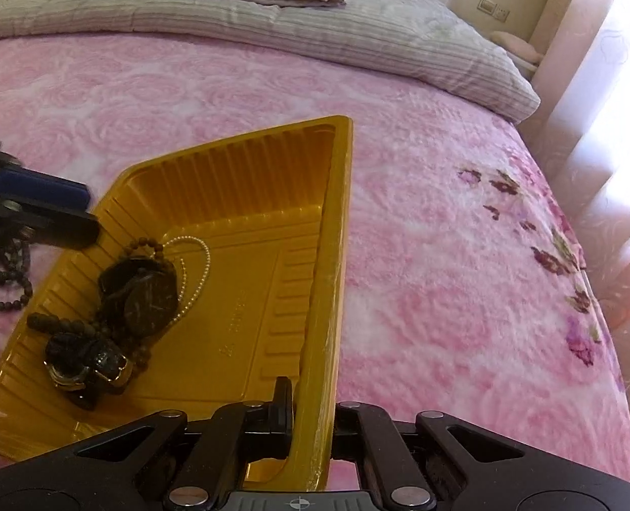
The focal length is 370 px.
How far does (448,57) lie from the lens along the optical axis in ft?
2.152

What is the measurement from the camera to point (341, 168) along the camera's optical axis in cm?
19.1

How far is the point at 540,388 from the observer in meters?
0.284

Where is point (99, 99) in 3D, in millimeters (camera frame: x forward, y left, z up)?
(457, 311, 240)

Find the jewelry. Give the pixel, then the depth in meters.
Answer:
(138, 301), 0.221 meters

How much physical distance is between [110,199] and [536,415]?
39.2 centimetres

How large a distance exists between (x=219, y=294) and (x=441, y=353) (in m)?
0.182

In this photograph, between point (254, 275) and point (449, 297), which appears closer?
point (254, 275)

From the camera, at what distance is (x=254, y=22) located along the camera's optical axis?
0.614 meters

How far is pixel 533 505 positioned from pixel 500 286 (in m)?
0.353

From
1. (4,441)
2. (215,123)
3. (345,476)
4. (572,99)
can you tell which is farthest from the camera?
(572,99)

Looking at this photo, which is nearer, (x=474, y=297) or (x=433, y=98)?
(x=474, y=297)

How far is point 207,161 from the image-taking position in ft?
0.917

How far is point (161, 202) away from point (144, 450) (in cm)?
27.8

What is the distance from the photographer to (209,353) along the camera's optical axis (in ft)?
0.674

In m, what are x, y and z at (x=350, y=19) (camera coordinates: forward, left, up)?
(0.628, -0.072, 0.459)

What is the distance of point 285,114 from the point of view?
51.1 cm

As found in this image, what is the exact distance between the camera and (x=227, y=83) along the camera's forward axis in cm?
54.5
